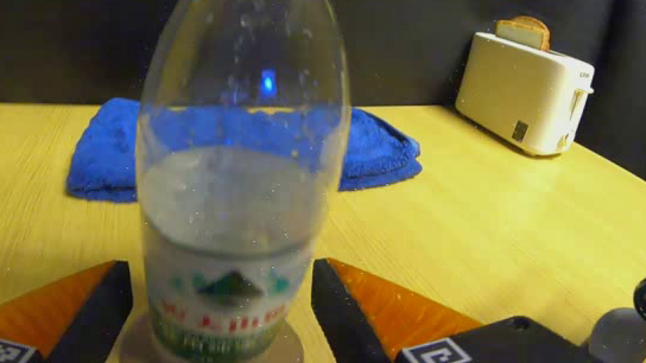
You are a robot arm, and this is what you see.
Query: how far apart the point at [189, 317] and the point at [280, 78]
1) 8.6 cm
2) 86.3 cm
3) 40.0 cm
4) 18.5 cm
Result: 1)
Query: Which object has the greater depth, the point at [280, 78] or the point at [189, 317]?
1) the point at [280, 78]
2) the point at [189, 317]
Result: 2)
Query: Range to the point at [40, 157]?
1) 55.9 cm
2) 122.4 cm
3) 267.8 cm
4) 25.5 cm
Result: 4)
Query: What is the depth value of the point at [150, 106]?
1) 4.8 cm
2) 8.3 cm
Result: 2)
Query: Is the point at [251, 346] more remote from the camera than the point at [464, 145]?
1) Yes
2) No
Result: 2)
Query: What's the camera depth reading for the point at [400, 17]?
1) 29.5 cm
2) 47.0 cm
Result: 2)
